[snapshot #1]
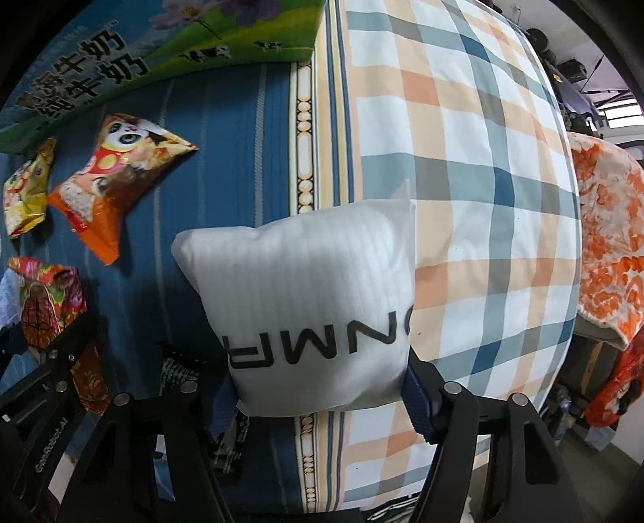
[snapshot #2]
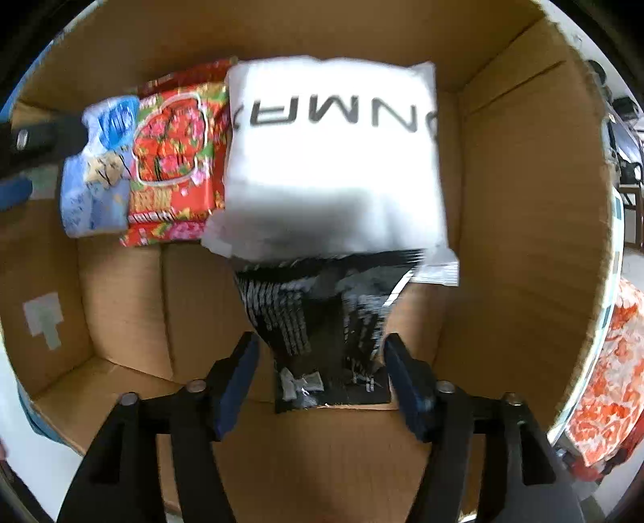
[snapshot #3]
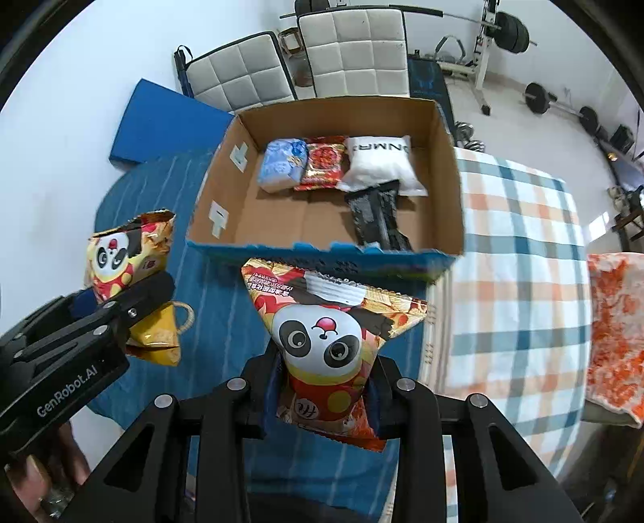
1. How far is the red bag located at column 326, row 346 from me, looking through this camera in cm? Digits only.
8.5
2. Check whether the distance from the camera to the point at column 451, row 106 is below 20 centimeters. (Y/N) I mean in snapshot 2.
Y
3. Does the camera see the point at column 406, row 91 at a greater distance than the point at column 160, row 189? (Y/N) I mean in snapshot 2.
N
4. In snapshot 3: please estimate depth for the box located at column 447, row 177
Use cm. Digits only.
26.9
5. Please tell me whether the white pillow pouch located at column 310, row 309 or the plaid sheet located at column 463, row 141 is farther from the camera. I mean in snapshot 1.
plaid sheet
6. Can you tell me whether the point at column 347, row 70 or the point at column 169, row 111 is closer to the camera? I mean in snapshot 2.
point at column 347, row 70
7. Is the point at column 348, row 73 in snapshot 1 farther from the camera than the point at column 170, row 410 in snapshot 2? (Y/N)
Y
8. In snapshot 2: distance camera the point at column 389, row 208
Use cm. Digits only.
7.8
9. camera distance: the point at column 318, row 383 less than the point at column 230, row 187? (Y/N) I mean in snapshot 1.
Y
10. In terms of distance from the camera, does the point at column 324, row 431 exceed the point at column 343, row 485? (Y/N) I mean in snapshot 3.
N
